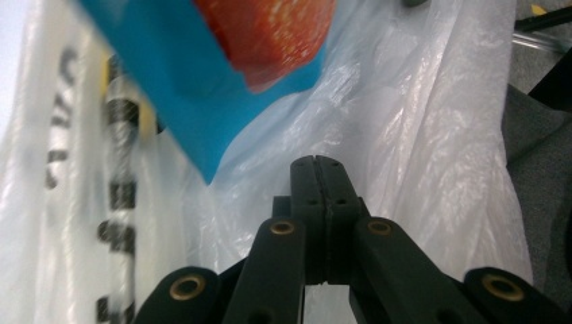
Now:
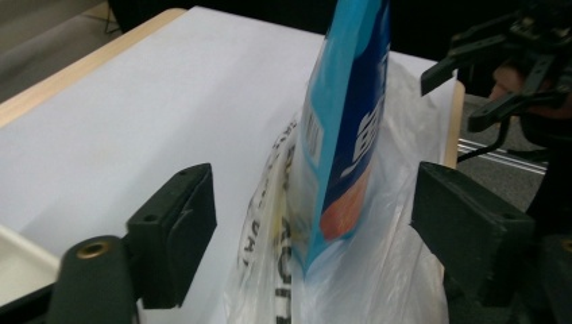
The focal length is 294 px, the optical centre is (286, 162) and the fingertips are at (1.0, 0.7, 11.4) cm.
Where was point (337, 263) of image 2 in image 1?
[295, 141]
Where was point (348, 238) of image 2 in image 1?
[308, 88]
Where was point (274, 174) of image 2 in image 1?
out of view
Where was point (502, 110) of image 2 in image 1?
out of view
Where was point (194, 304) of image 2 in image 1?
out of view
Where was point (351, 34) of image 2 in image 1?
out of view
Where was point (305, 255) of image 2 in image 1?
[194, 124]
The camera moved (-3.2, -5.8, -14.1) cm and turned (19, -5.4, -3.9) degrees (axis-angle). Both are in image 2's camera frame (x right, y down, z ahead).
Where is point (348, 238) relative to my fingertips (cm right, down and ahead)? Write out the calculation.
In image 1: (308, 88)
Lens distortion: small
Without the rotation = (308, 88) rotated by (-19, 5.4, 3.9) degrees = (337, 189)
Disparity in y = 189 - 238 = -49 px
Pixels from centre = 189 - 162 = 27 px
Depth = (focal length × move down - pixels from centre × move ahead) / disparity = (294 × (-5.8) - 27 × (-14.1)) / (-49) = (-1705.2 - (-380.7)) / (-49) = -1324.5 / (-49) = 27.0 cm
Right of the camera = (x - centre x) × depth / focal length = (348 - 286) × 27.0 / 294 = 5.7 cm
Down from the camera = (y - centre y) × depth / focal length = (238 - 162) × 27.0 / 294 = 7.0 cm
Offset = (right, down, depth) - fingertips = (5.7, 7.0, 27.0) - (1.0, 0.7, 11.4) = (4.7, 6.3, 15.6) cm
Between the fingers? no
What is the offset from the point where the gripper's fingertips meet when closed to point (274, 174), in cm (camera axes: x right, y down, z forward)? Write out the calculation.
In image 1: out of view, so can't triangulate
Depth by eye ≈ 26.2 cm
Right of the camera = (x - centre x) × depth / focal length = (274 - 286) × 26.2 / 294 = -1.1 cm
Down from the camera = (y - centre y) × depth / focal length = (174 - 162) × 26.2 / 294 = 1.1 cm
Offset = (right, down, depth) - fingertips = (-1.1, 1.1, 26.2) - (1.0, 0.7, 11.4) = (-2.1, 0.4, 14.8) cm
Between the fingers? no
